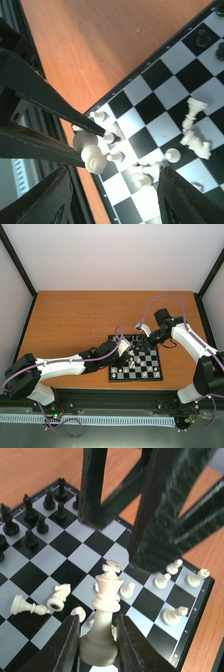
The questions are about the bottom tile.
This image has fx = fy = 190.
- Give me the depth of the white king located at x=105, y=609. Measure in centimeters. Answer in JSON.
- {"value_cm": 8.2}
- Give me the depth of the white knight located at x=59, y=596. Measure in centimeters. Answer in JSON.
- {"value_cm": 19.4}
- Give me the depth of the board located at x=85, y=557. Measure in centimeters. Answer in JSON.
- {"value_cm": 23.8}
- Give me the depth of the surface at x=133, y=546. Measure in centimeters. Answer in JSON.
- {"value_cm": 6.7}
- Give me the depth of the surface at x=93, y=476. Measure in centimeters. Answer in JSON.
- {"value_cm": 9.6}
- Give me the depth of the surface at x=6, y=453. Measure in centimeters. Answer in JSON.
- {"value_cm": 32.5}
